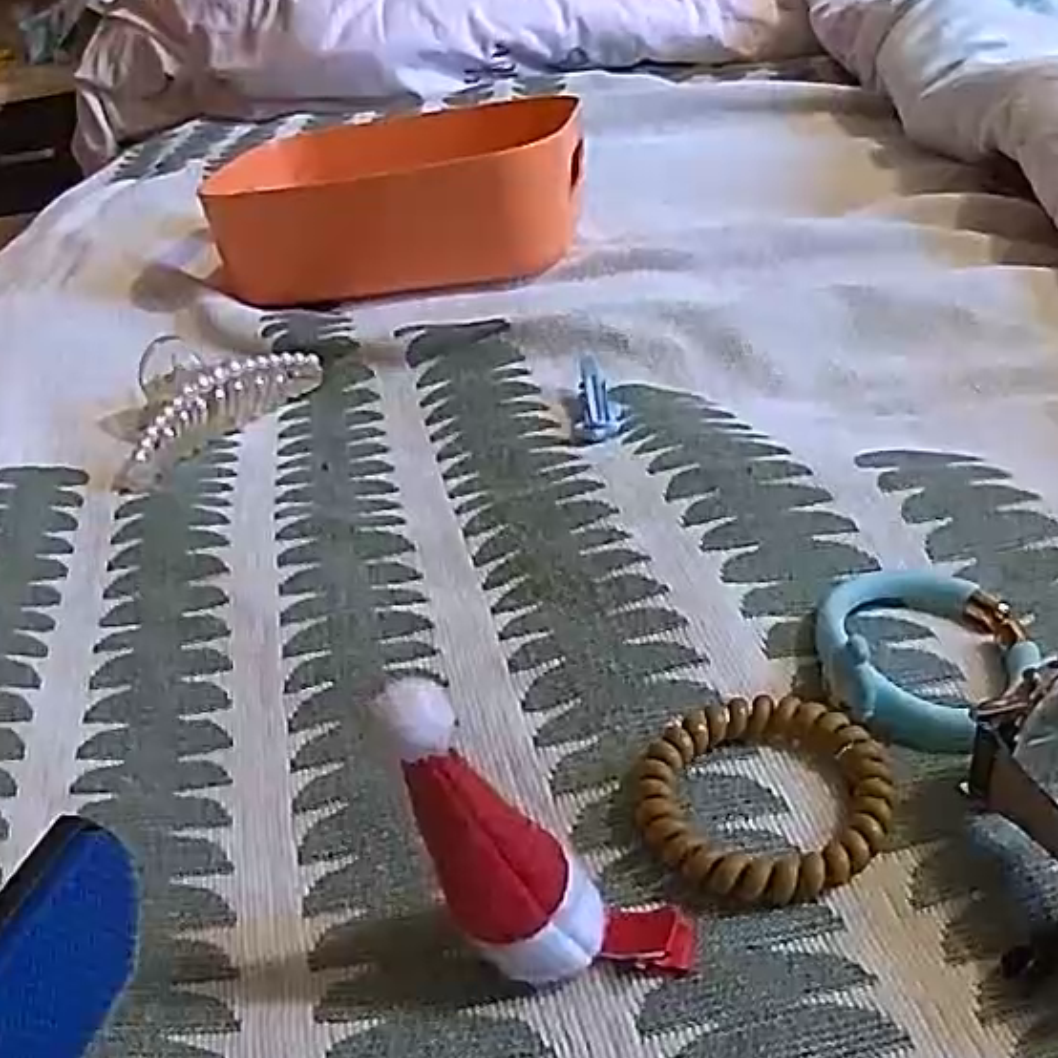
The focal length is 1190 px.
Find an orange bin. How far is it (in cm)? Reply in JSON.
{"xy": [465, 197], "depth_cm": 54.7}
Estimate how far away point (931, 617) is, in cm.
31.3
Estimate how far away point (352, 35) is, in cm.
95.5
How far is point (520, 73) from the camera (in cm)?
100.1
